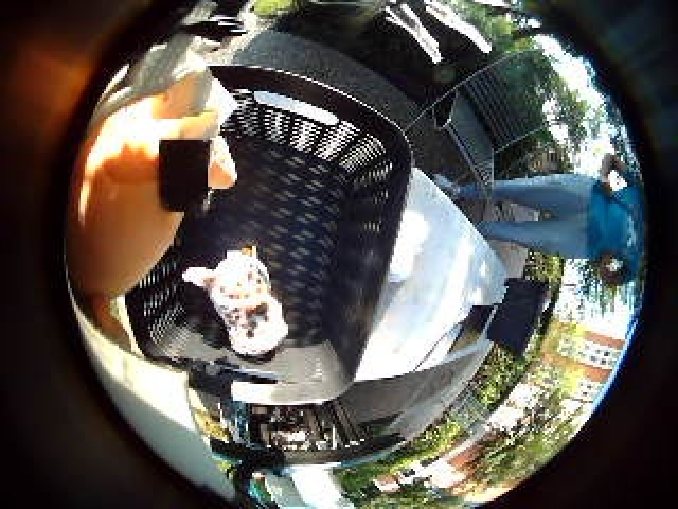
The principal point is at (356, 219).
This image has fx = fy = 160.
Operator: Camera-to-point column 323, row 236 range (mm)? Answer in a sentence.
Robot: Its depth is about 273mm.
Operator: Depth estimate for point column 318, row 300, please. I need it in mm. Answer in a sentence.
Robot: I'd estimate 277mm.
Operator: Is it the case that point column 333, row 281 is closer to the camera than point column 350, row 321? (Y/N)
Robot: N
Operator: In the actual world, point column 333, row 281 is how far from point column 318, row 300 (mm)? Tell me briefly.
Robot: About 52mm apart.
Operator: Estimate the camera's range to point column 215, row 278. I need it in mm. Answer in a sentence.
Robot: I'd say 141mm.
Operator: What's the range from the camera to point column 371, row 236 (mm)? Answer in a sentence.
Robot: It's roughly 203mm from the lens.
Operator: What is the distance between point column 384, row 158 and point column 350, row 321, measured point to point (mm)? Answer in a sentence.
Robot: The distance is about 227mm.
